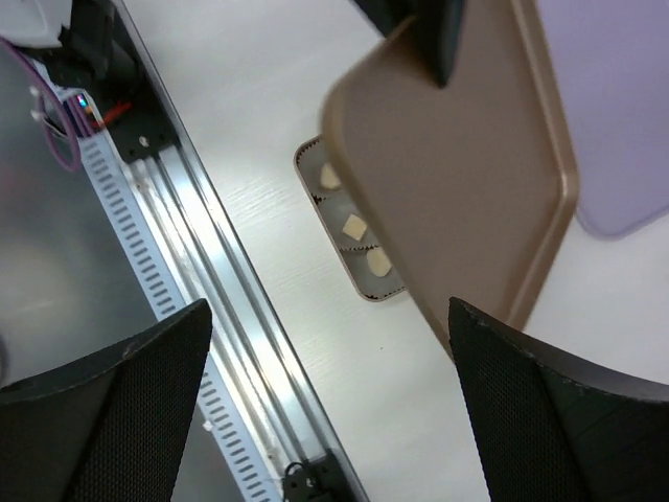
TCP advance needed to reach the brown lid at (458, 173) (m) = 0.093
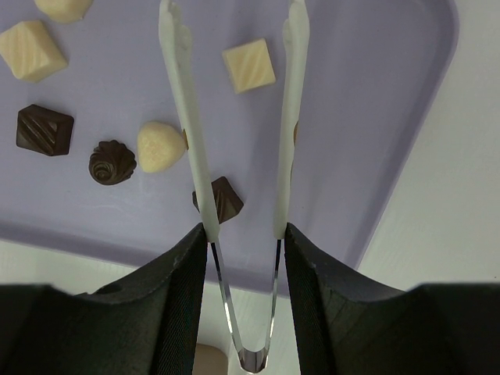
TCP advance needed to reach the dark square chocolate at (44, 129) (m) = 0.064
